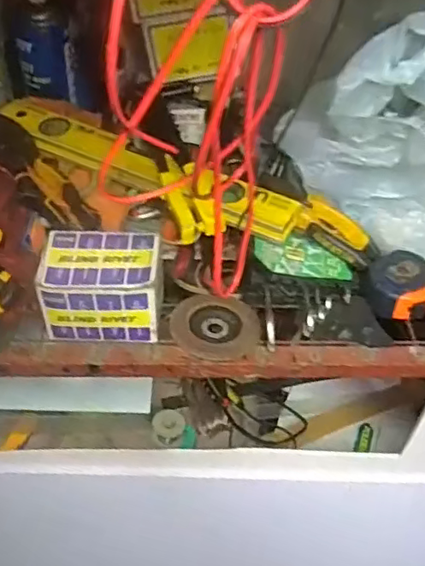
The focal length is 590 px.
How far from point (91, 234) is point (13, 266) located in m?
0.12

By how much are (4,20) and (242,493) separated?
116.4cm

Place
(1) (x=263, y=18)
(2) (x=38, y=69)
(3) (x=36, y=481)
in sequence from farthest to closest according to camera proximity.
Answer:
(3) (x=36, y=481)
(2) (x=38, y=69)
(1) (x=263, y=18)

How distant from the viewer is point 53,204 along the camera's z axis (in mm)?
634

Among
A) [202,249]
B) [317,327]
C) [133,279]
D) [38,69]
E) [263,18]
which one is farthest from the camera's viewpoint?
[38,69]

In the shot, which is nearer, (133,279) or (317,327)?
(133,279)

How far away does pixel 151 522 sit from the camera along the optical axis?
1511 millimetres

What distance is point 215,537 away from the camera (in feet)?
4.83

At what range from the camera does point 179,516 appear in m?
1.50

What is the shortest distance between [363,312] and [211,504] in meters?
1.03

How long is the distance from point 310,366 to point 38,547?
4.051ft

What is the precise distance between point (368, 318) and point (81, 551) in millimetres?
1231

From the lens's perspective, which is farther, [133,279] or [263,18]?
[133,279]

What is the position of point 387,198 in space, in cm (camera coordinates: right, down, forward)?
(19.3, -9.0, 66.9)

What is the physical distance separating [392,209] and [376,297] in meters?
0.11

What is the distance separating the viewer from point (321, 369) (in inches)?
23.90

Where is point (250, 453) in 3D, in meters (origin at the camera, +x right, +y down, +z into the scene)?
(0.050, 0.222, 0.738)

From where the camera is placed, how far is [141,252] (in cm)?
58.4

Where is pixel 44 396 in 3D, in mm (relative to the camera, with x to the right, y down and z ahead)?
(-241, 165, 834)

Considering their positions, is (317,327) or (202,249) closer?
(317,327)

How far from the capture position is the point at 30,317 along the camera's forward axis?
61.4 centimetres

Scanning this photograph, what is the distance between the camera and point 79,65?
0.85m

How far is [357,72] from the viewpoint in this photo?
24.39 inches
